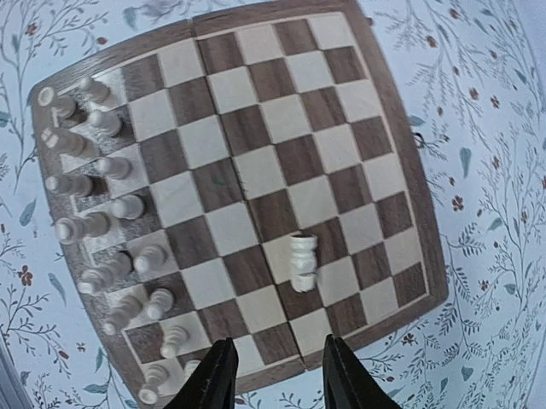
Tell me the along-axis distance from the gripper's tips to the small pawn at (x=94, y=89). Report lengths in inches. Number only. 4.4
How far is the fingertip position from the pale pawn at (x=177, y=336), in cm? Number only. 11.5
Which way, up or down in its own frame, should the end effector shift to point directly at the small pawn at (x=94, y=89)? up
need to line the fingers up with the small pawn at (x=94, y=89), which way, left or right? left
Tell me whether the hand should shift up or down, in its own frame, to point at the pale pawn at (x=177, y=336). down
